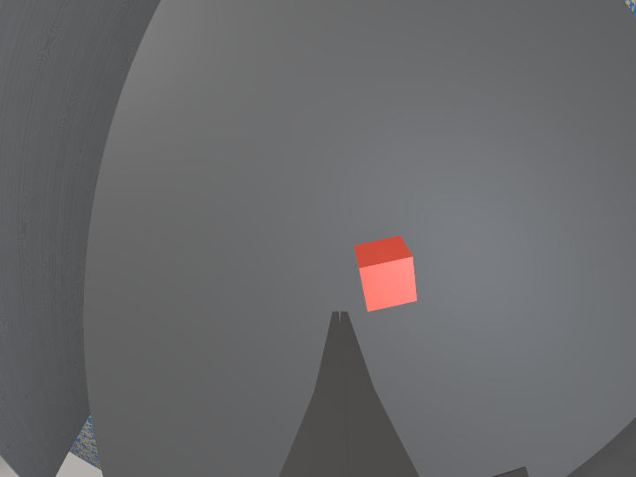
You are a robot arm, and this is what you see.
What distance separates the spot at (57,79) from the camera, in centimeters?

Maybe 32.6 centimeters.

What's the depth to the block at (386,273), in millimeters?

Roughly 178 millimeters from the viewpoint.

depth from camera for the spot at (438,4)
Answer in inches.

Looks like 5.6 inches.

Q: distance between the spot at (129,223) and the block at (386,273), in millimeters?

186 millimeters

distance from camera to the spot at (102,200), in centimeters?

About 19.5 centimeters.

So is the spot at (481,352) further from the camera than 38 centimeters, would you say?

no

